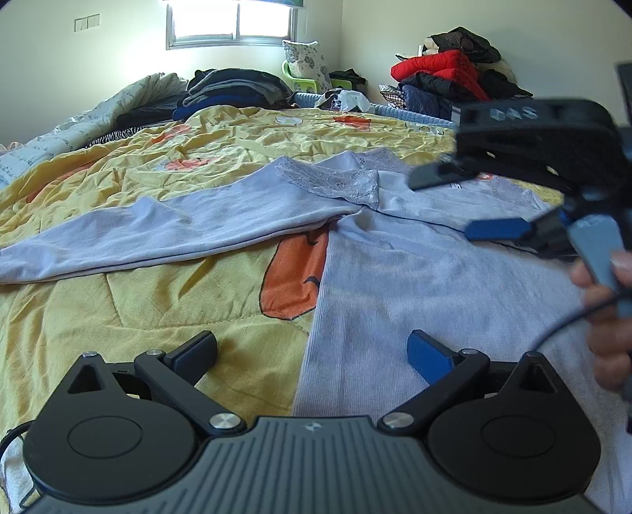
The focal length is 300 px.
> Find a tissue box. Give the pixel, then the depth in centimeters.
There isn't a tissue box in this view.
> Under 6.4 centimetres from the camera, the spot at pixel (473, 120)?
nope
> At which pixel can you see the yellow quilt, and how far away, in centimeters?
(130, 300), 16 centimetres
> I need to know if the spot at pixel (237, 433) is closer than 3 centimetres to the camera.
nope
